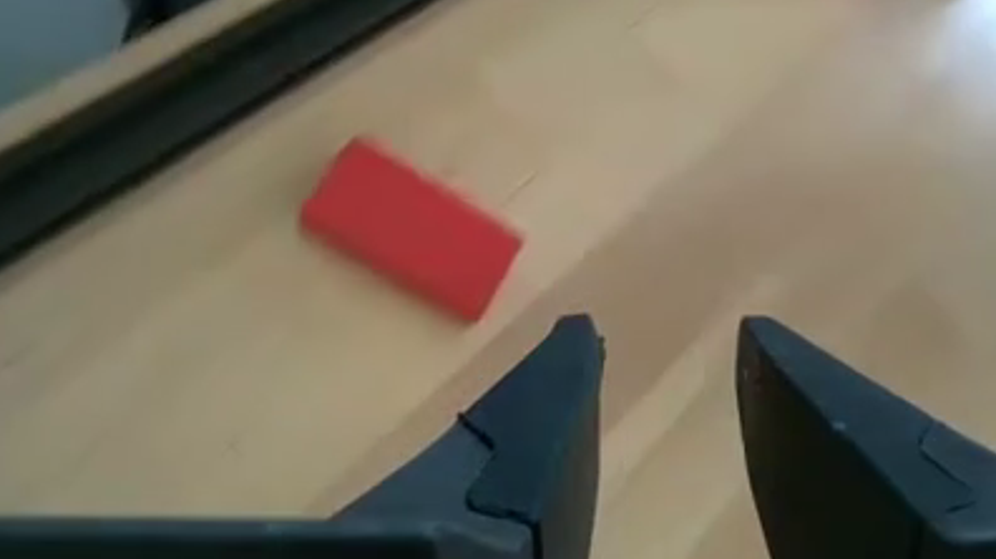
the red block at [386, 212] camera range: 239 millimetres
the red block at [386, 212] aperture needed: 31 millimetres
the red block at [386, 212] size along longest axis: 60 millimetres
